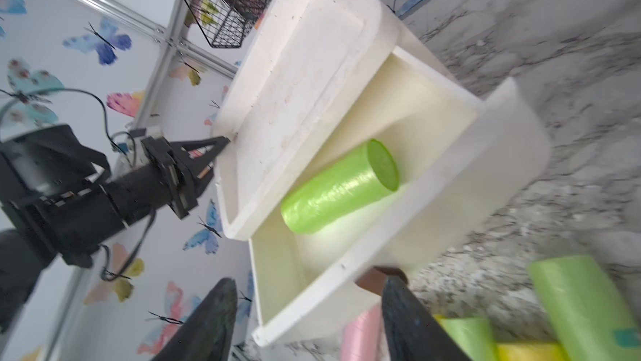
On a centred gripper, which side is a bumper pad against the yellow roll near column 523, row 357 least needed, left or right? left
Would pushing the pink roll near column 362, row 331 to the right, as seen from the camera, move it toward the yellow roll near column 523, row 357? yes
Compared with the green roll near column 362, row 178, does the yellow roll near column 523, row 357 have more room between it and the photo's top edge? yes
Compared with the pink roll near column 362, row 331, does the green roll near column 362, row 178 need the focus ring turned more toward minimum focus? yes
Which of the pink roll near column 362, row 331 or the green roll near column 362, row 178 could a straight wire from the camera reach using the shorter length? the green roll
